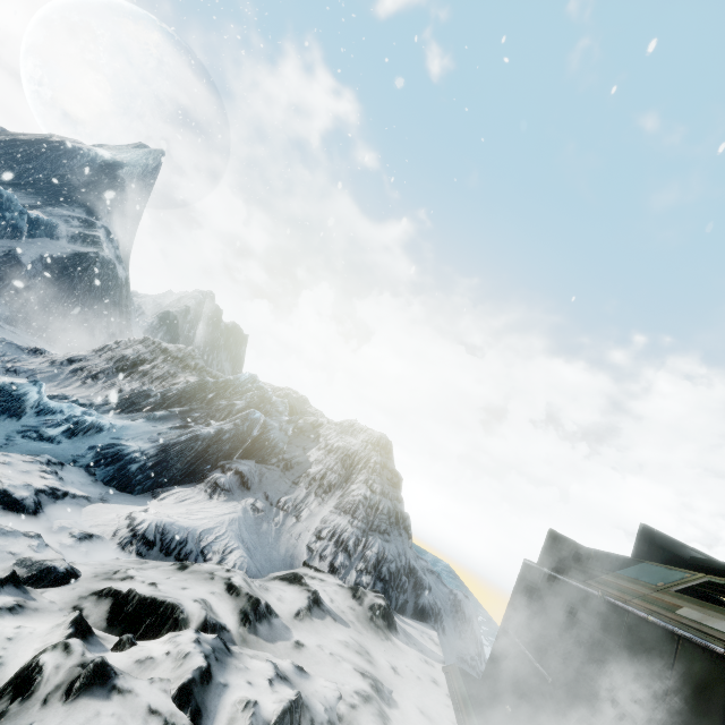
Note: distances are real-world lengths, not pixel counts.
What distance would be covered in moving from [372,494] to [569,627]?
792 centimetres

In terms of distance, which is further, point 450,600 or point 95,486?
point 450,600

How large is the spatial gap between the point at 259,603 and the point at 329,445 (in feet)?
30.8

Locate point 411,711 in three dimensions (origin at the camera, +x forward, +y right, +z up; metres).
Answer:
(5.62, 0.76, -5.42)

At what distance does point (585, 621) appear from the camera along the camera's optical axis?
211 inches

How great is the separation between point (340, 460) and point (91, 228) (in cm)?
4745

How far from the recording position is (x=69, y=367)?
17.4 meters

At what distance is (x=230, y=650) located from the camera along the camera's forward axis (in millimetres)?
4578

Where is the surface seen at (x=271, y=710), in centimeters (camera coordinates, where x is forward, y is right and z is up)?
(362, -91, -348)

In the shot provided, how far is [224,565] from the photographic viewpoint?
697 centimetres

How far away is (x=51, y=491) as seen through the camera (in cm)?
780

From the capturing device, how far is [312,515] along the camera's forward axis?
11.9m

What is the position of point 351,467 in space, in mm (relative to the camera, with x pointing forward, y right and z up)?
(13891, -412, -4015)

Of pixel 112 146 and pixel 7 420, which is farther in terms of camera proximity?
pixel 112 146

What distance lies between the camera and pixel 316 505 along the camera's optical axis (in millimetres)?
12359

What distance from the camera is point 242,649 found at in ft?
16.5

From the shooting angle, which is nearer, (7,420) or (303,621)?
(303,621)

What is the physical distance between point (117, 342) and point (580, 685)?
74.3 feet

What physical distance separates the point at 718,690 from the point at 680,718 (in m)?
0.52

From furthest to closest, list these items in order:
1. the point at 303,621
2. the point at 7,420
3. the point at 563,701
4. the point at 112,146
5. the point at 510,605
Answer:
the point at 112,146 → the point at 7,420 → the point at 510,605 → the point at 303,621 → the point at 563,701

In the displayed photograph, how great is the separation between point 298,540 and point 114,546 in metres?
4.96

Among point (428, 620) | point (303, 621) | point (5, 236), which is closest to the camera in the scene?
point (303, 621)

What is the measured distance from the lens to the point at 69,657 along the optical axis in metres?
3.31
